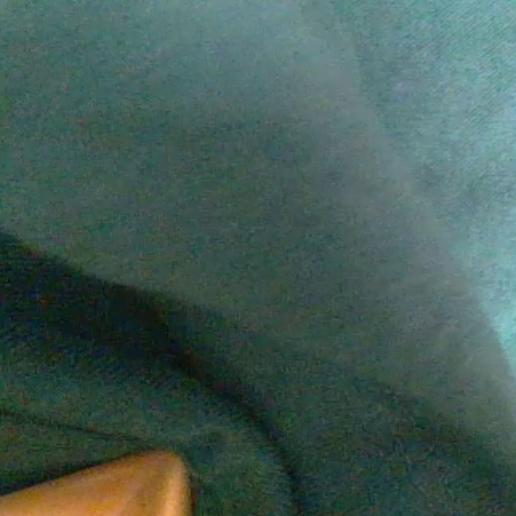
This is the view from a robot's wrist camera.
The off-center distance of the green cloth at (332, 180) from the gripper centerline is 0.4cm left.
The axial distance from the jaws to the green cloth at (332, 180) is 1.4cm.
